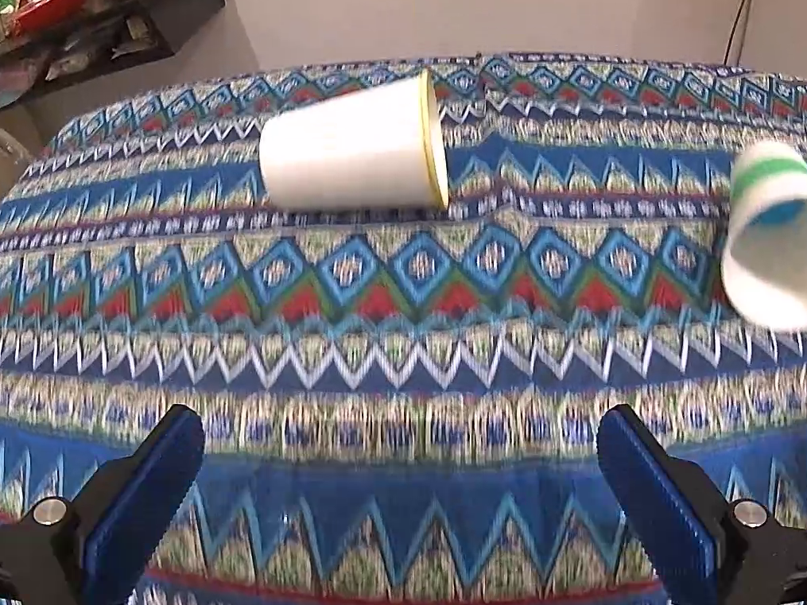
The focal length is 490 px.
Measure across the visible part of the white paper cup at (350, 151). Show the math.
True size: about 6.0 cm
Edge pixels: (341, 96), (361, 208)
Size in the image = sqrt((361 - 341)^2 + (208 - 96)^2) = 114 px
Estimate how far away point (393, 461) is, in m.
0.176
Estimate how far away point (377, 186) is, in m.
0.242
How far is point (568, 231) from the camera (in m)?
0.249
